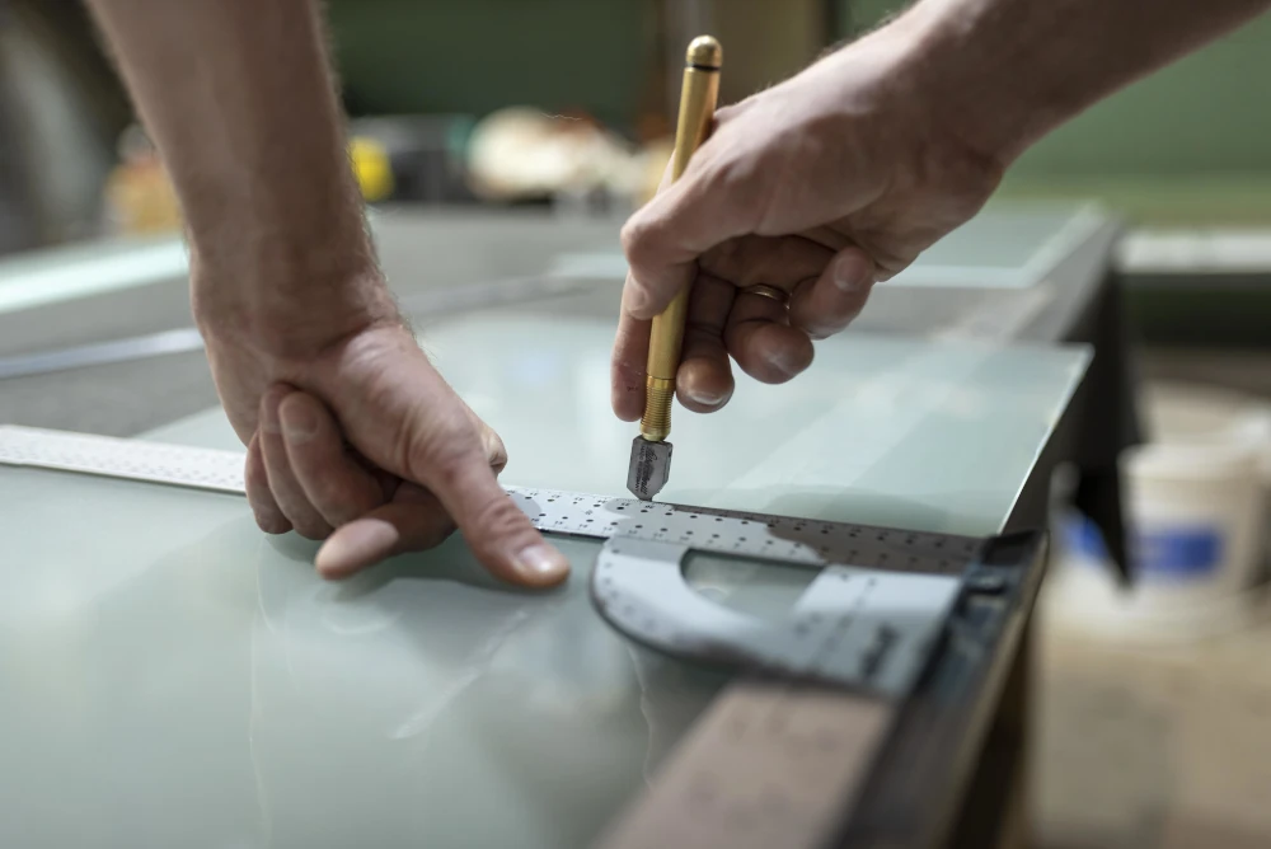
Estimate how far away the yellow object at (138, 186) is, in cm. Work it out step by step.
Edges: (137, 123), (137, 235)
Physical span ≈ 22.0 cm
Span in the image = 235 - 123 = 112 px
Focal length ≈ 1080 px
Distance = focal length · physical span / span in the image = 1080 · 22.0 / 112 = 212.1 cm
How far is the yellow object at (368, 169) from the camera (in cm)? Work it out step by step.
Edges: (365, 136), (379, 202)
Physical span ≈ 14.2 cm
Span in the image = √((379 - 365)² + (202 - 136)²) = 67 px
Distance = focal length · physical span / span in the image = 1080 · 14.2 / 67 = 228.9 cm
